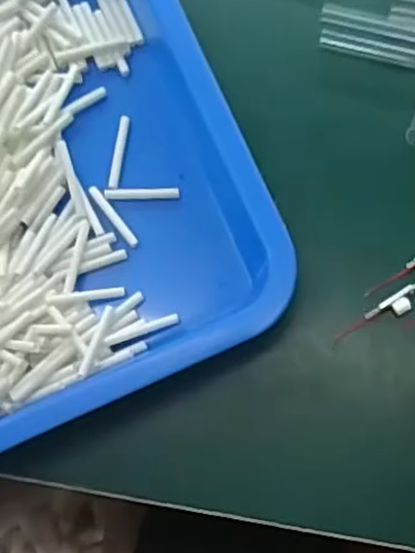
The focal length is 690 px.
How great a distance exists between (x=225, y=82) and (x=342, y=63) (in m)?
0.065

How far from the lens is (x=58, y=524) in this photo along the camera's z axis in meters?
0.860

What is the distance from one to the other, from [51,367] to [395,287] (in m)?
0.183

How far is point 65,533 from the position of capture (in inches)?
33.72

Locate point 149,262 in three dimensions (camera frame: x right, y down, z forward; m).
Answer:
(-0.031, -0.006, 0.383)

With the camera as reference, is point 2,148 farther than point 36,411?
Yes

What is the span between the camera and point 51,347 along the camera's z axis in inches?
14.41

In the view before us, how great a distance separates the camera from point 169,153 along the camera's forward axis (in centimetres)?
39.5

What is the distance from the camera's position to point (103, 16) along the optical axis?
0.419 meters

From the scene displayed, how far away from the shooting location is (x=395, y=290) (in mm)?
358

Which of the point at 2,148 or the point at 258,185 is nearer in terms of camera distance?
the point at 258,185

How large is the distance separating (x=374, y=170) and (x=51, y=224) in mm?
177

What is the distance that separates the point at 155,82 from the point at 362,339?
0.182 meters

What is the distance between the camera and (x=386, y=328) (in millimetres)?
354

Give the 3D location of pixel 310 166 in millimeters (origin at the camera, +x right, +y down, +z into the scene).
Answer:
(57, -59, 392)

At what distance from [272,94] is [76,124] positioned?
0.109 m

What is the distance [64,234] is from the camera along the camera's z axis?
0.387 metres

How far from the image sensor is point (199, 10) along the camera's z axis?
16.78 inches

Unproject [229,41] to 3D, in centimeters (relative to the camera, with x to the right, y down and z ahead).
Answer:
(1.4, -13.0, 41.7)

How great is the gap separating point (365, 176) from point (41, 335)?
19.2cm
